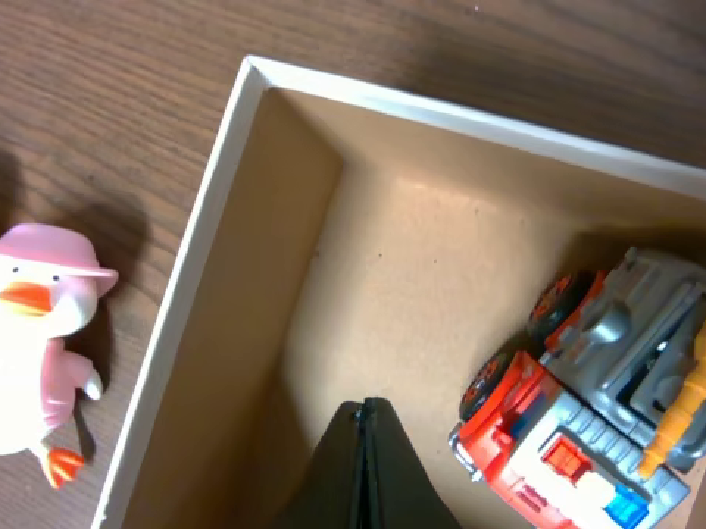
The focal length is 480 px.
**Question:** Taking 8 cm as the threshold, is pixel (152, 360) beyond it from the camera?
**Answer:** Yes

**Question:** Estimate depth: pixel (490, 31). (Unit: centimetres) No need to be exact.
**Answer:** Close to 21 cm.

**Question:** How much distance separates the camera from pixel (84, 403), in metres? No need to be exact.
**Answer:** I'd estimate 0.25 m.

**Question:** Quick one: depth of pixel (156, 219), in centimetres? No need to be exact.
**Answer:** It's roughly 24 cm from the lens.

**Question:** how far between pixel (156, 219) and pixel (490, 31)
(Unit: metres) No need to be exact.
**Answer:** Best guess: 0.18 m.

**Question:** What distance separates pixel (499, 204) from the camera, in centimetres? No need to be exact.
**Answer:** Roughly 20 cm from the viewpoint.

